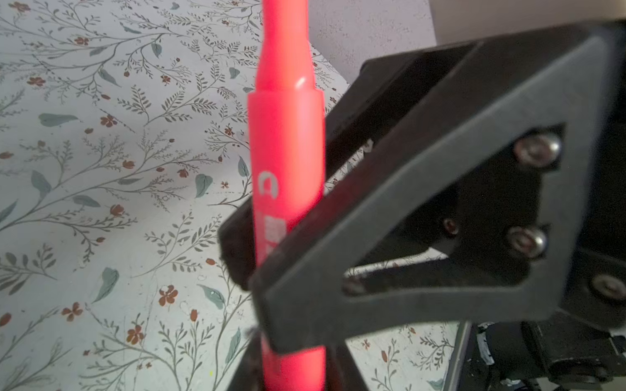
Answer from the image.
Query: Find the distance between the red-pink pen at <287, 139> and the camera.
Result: Maybe 52 millimetres.
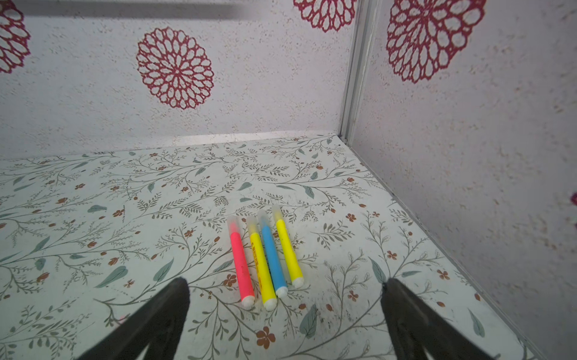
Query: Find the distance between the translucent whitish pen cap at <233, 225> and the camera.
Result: Maybe 316 millimetres.
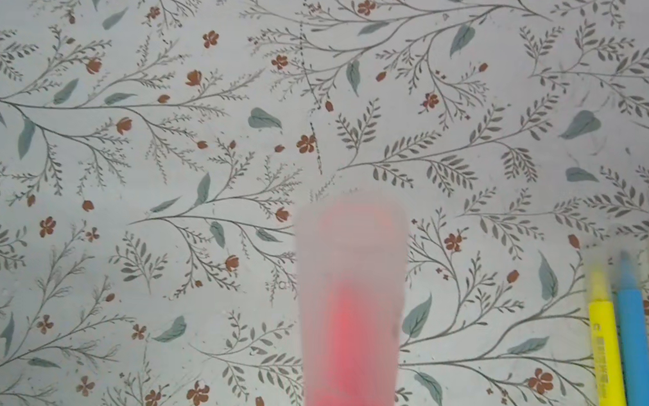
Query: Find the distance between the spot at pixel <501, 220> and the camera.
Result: Maybe 315 millimetres.
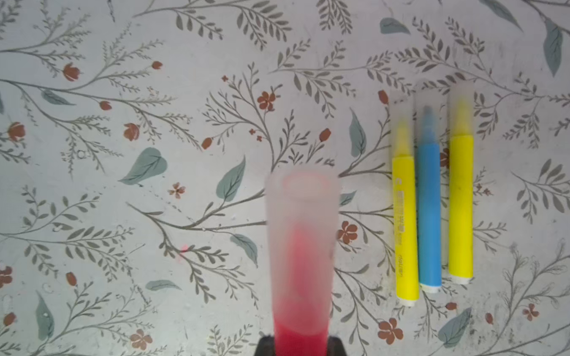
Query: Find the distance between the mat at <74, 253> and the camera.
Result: Maybe 205 millimetres.
